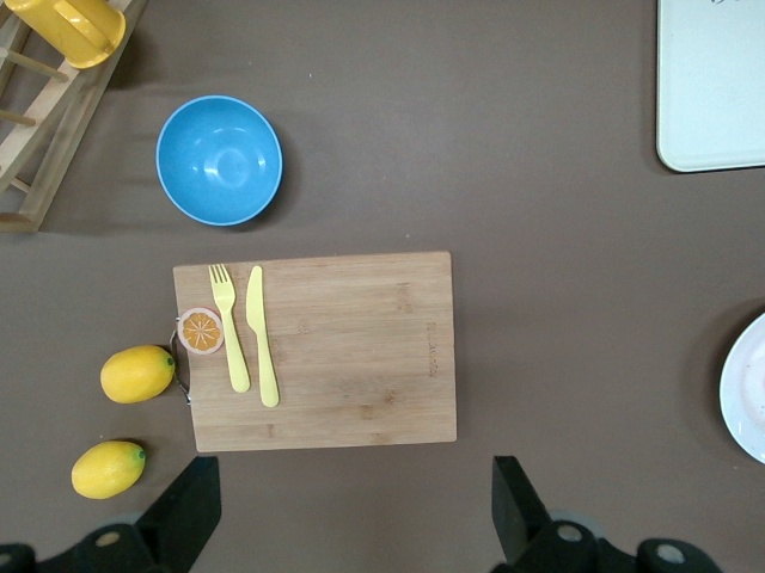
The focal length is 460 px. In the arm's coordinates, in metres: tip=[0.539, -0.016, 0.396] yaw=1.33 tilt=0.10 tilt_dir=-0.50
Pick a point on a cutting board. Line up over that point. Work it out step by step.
Cutting board: at (360, 325)
Going straight down, the gripper lands at: (386, 282)
Offset right in the picture ≈ -0.032 m
Offset up in the picture ≈ -0.051 m
Picture right, in the arm's axes = (cos(yaw), sin(yaw)) = (cos(1.33), sin(1.33)) = (0.238, 0.971)
Picture up, in the arm's axes = (-sin(yaw), cos(yaw)) = (-0.971, 0.238)
Move = offset right * picture right + offset up * picture up = -0.032 * (0.238, 0.971) + (-0.051) * (-0.971, 0.238) = (0.042, -0.043) m
Target = tip + move = (0.539, -0.016) + (0.042, -0.043) = (0.581, -0.059) m
Length of the move = sqrt(0.042^2 + (-0.043)^2) = 0.060 m
Lined up already (within 0.02 m)? 0.060 >= 0.02, so no
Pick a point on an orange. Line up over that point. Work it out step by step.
Orange: at (200, 328)
Going straight down, the gripper lands at: (386, 282)
Offset right in the picture ≈ -0.225 m
Offset up in the picture ≈ -0.051 m
Picture right, in the arm's axes = (cos(yaw), sin(yaw)) = (cos(1.33), sin(1.33)) = (0.238, 0.971)
Picture up, in the arm's axes = (-sin(yaw), cos(yaw)) = (-0.971, 0.238)
Move = offset right * picture right + offset up * picture up = -0.225 * (0.238, 0.971) + (-0.051) * (-0.971, 0.238) = (-0.004, -0.231) m
Target = tip + move = (0.539, -0.016) + (-0.004, -0.231) = (0.535, -0.247) m
Length of the move = sqrt((-0.004)^2 + (-0.231)^2) = 0.231 m
Lined up already (within 0.02 m)? 0.231 >= 0.02, so no
